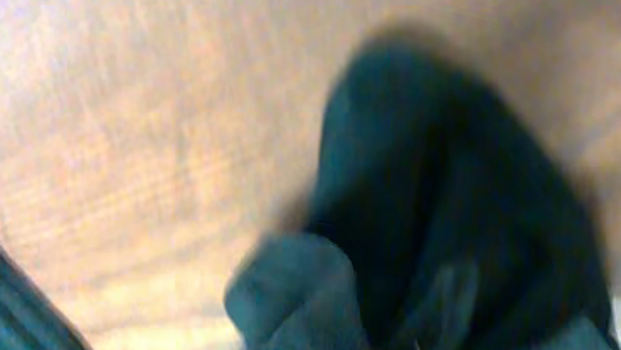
Operator: In this picture, how far from the camera is pixel (32, 56)?
Robot: Estimated at 315 millimeters.
Operator: How far do you reckon pixel (192, 95) is from pixel (32, 56)?
Robot: Roughly 108 millimeters in a straight line.
Operator: Along the viewing direction, how far away is pixel (56, 342)?
Robot: Approximately 315 millimeters.
Operator: Given pixel (605, 268) and pixel (204, 7), return the one closer to the camera.
Robot: Pixel (605, 268) is nearer the lens.
Operator: From this vantage point, how far off is pixel (219, 73)?
Robot: That's 256 millimeters.
Operator: From this vantage point, how far off is pixel (189, 115)?
Robot: It's 266 millimeters away.
Operator: Find the distance between pixel (192, 95) and the camera.
Robot: Estimated at 264 millimeters.
